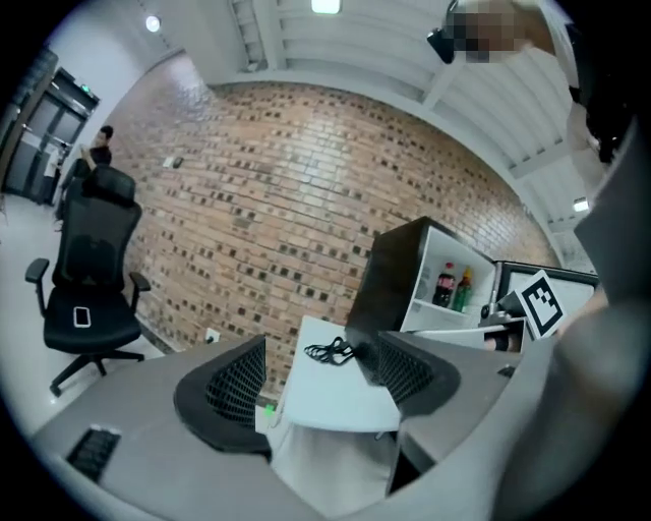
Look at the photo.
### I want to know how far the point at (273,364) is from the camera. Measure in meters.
0.792 m

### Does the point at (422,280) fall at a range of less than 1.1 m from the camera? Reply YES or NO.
YES

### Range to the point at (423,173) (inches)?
35.7 in

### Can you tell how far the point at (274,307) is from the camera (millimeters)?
818 mm

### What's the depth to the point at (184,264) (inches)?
31.7 in

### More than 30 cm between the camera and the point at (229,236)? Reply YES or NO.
YES

